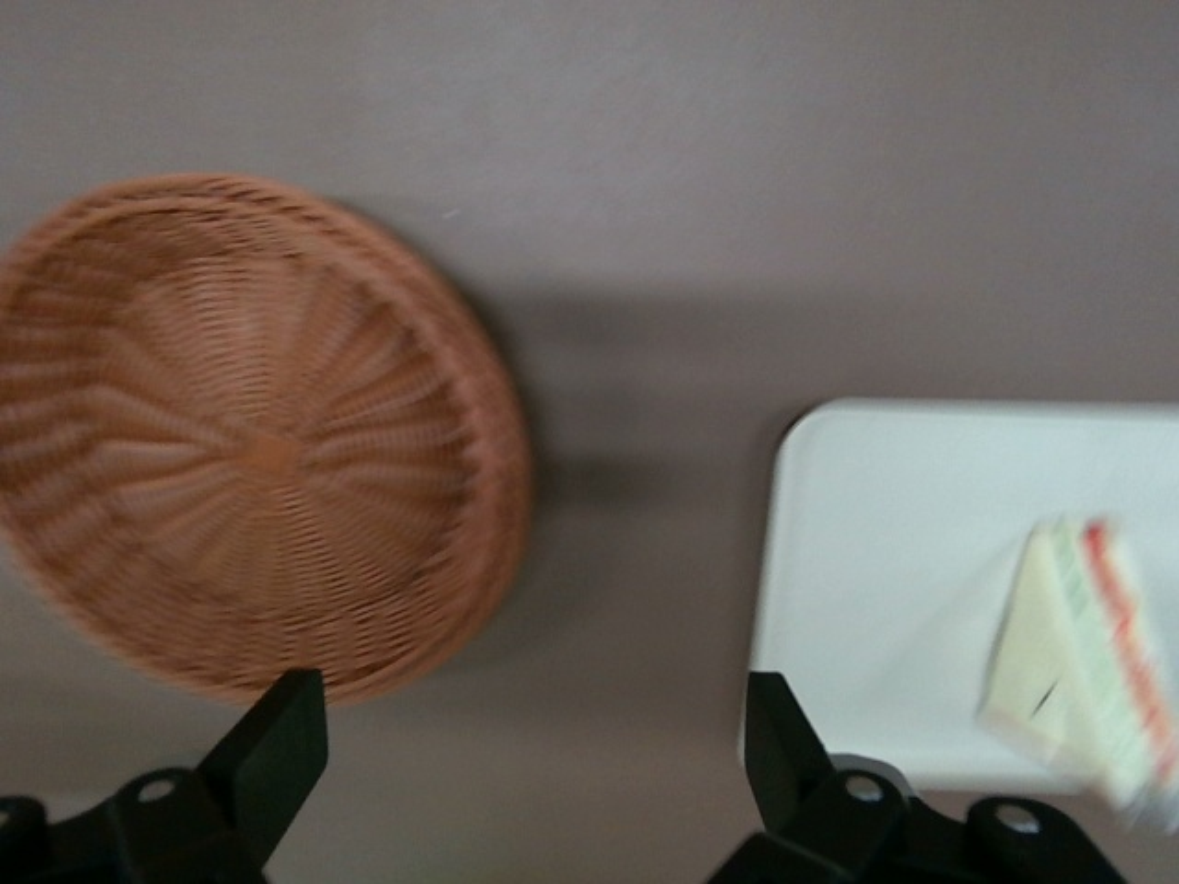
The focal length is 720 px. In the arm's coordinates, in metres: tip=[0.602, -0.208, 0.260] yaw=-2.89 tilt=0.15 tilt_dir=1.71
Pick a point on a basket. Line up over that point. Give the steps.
Basket: at (258, 444)
Going straight down, the gripper lands at: (577, 405)
Offset right in the picture ≈ -0.184 m
Offset up in the picture ≈ -0.021 m
Picture right, in the arm's axes = (cos(yaw), sin(yaw)) = (cos(-2.89), sin(-2.89)) = (-0.969, -0.249)
Picture up, in the arm's axes = (-sin(yaw), cos(yaw)) = (0.249, -0.969)
Move = offset right × picture right + offset up × picture up = -0.184 × (-0.969, -0.249) + (-0.021) × (0.249, -0.969) = (0.173, 0.066) m
Goal = tip + move = (0.602, -0.208) + (0.173, 0.066) = (0.775, -0.142) m
Length of the move = √(0.173² + 0.066²) = 0.185 m
Already lined up (within 0.02 m)? 0.185 ≥ 0.02, so no
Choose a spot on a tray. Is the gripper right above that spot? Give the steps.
Tray: at (885, 555)
Going straight down, the gripper lands at: (577, 405)
Offset right in the picture ≈ 0.188 m
Offset up in the picture ≈ -0.097 m
Picture right, in the arm's axes = (cos(yaw), sin(yaw)) = (cos(-2.89), sin(-2.89)) = (-0.969, -0.249)
Picture up, in the arm's axes = (-sin(yaw), cos(yaw)) = (0.249, -0.969)
Move = offset right × picture right + offset up × picture up = 0.188 × (-0.969, -0.249) + (-0.097) × (0.249, -0.969) = (-0.206, 0.047) m
Goal = tip + move = (0.602, -0.208) + (-0.206, 0.047) = (0.396, -0.161) m
Length of the move = √((-0.206)² + 0.047²) = 0.211 m
Lined up (within 0.02 m)? 0.211 ≥ 0.02, so no
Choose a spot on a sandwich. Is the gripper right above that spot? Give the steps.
Sandwich: at (1078, 645)
Going straight down, the gripper lands at: (577, 405)
Offset right in the picture ≈ 0.280 m
Offset up in the picture ≈ -0.129 m
Picture right, in the arm's axes = (cos(yaw), sin(yaw)) = (cos(-2.89), sin(-2.89)) = (-0.969, -0.249)
Picture up, in the arm's axes = (-sin(yaw), cos(yaw)) = (0.249, -0.969)
Move = offset right × picture right + offset up × picture up = 0.280 × (-0.969, -0.249) + (-0.129) × (0.249, -0.969) = (-0.303, 0.055) m
Goal = tip + move = (0.602, -0.208) + (-0.303, 0.055) = (0.299, -0.153) m
Length of the move = √((-0.303)² + 0.055²) = 0.308 m
Lined up (within 0.02 m)? 0.308 ≥ 0.02, so no
